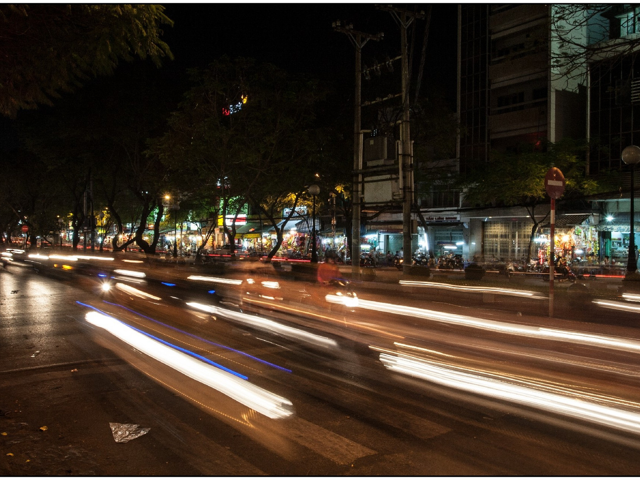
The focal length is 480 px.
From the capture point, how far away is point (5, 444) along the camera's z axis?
17.2 ft

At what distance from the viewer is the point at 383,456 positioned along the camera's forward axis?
496 centimetres

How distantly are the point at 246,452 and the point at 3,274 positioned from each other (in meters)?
30.5

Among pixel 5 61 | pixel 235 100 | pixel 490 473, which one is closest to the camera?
pixel 490 473

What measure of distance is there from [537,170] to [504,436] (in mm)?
24678

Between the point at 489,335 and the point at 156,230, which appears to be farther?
the point at 156,230

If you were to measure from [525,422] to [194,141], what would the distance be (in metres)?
23.4

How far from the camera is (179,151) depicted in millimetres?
26785

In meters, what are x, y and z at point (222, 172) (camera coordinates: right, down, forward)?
(-5.52, -3.79, 26.99)

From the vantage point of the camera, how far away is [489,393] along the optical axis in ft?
23.0

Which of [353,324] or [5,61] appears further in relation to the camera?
[353,324]

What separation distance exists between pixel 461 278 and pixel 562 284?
4644mm

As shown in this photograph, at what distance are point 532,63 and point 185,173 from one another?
2642cm

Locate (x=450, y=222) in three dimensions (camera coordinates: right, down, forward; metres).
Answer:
(10.60, -1.46, 38.99)

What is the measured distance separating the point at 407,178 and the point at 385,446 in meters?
14.3

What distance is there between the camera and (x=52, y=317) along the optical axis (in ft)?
45.4

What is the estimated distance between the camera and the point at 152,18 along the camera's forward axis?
816 cm

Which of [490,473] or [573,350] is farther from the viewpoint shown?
[573,350]

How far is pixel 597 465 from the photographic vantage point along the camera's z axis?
15.5 feet

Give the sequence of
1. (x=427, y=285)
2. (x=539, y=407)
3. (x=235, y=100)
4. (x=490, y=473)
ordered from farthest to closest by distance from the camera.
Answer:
(x=235, y=100) > (x=427, y=285) > (x=539, y=407) > (x=490, y=473)

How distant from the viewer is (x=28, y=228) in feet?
212

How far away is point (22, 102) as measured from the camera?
9.20m

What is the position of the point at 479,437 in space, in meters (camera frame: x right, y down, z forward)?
(1.79, 2.22, 5.41)
